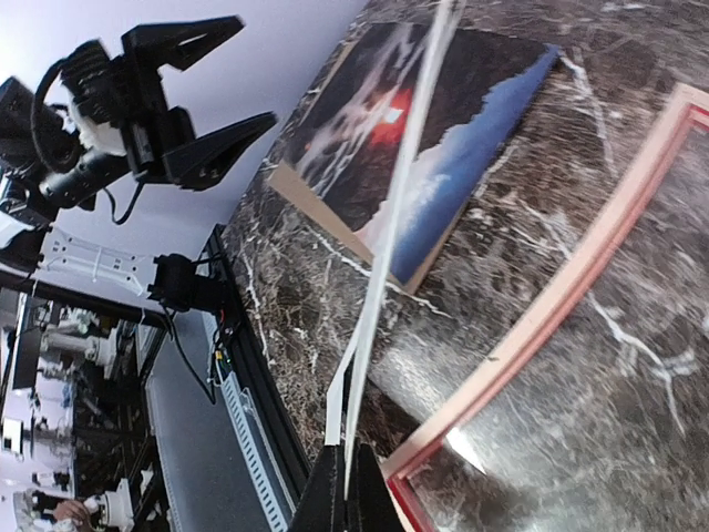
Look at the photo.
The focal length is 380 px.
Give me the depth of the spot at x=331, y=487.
71 millimetres

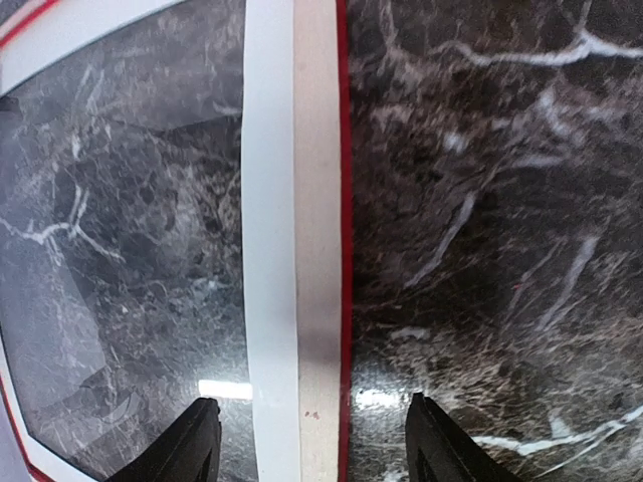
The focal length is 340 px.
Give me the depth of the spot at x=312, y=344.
124 millimetres

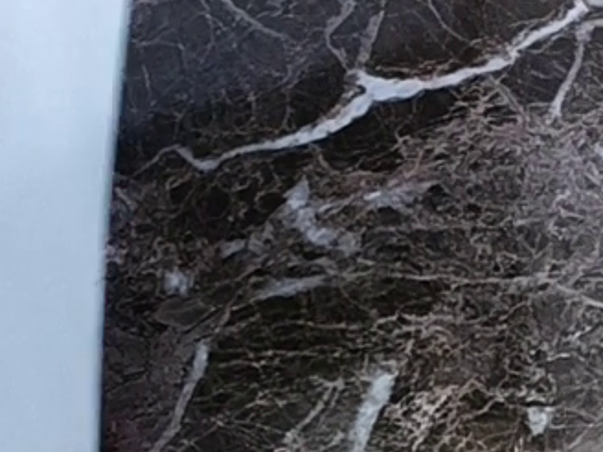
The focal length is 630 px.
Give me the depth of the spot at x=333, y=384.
173 millimetres

